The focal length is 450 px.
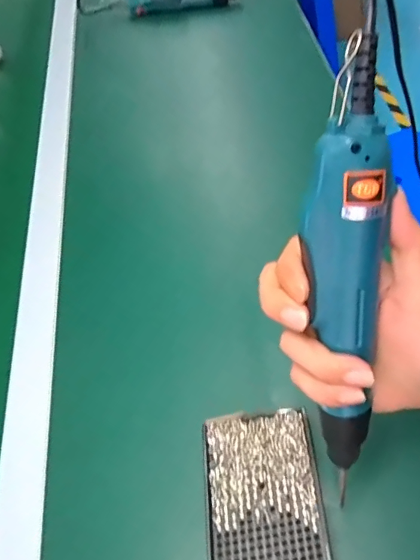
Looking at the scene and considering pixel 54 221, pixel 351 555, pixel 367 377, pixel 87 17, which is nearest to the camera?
pixel 367 377

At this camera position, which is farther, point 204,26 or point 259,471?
point 204,26

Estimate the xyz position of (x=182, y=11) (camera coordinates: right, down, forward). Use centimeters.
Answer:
(-4.2, -49.5, 87.8)

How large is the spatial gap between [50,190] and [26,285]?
145 mm

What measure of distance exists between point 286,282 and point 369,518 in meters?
0.227

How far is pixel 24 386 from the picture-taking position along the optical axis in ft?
1.558

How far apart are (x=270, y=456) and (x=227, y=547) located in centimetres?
7.2

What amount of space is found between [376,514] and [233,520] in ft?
0.368

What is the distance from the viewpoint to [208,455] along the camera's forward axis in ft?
1.237

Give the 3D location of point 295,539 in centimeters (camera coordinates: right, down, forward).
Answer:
(6.4, 19.3, 32.4)

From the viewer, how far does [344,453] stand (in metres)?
0.274

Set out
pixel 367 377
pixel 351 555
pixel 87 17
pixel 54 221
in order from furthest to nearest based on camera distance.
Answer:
1. pixel 87 17
2. pixel 54 221
3. pixel 351 555
4. pixel 367 377

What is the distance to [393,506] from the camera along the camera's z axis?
0.338 meters

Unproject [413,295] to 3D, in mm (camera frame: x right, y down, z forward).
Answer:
(108, 8, 225)

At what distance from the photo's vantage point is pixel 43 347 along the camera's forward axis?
0.501 meters

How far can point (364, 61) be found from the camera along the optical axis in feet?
0.641

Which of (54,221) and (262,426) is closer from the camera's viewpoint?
(262,426)

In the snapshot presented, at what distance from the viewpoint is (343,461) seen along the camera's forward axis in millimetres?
276

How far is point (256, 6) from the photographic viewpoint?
0.854 meters

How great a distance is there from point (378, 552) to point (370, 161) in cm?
29.8

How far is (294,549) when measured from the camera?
32.1cm

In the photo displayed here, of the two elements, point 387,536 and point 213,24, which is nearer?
point 387,536
